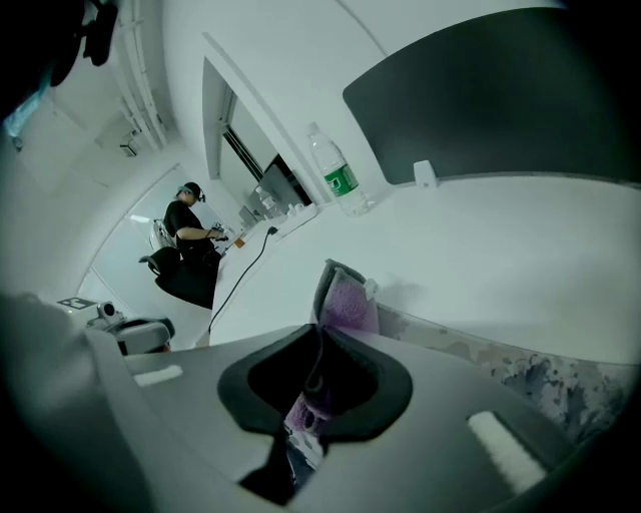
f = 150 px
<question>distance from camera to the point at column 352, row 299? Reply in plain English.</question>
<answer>112 mm.</answer>
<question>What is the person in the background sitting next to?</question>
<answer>The long white table</answer>
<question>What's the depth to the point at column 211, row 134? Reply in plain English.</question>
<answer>Somewhere near 1042 mm.</answer>
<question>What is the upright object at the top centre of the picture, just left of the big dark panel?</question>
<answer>It is a clear plastic bottle with a green label.</answer>
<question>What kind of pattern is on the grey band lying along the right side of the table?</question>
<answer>A blotchy, camouflage-like pattern</answer>
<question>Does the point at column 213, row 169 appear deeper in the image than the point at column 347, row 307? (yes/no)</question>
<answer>yes</answer>
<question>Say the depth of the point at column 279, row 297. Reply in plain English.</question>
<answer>Looks like 289 mm.</answer>
